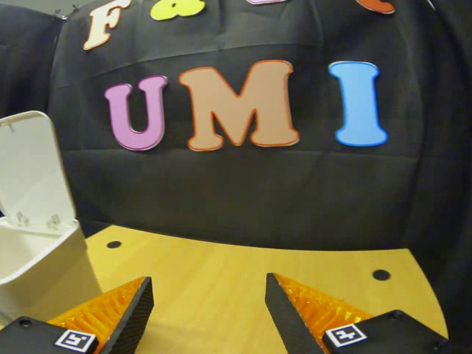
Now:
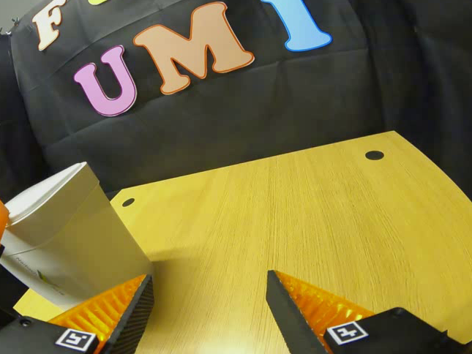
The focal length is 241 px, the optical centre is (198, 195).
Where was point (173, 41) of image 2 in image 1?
[220, 92]
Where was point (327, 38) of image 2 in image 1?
[382, 137]
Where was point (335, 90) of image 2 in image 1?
[368, 196]
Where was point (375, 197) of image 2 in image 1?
hidden
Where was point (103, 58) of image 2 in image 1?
[141, 84]
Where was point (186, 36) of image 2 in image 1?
[237, 92]
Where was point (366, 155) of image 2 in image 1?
[373, 273]
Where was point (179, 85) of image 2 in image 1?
[209, 145]
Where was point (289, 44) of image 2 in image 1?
[341, 134]
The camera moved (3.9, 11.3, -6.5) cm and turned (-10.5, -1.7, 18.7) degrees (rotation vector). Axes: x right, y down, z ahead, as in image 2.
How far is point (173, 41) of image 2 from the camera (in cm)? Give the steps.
Same point in image 1: (220, 92)
Lens distortion: too large to triangulate
Depth ~ 66.6 cm
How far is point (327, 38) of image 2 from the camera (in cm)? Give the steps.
Same point in image 1: (382, 137)
Lens distortion: too large to triangulate
Depth ~ 51.1 cm
